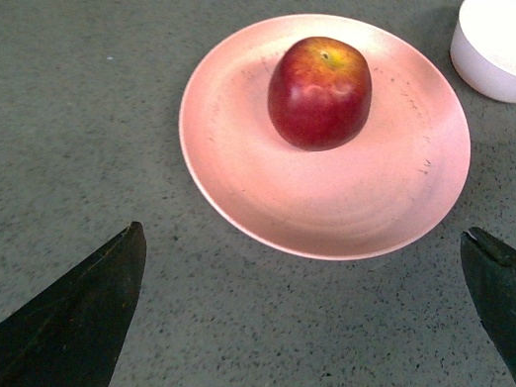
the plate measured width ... 22 cm
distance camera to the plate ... 30 cm
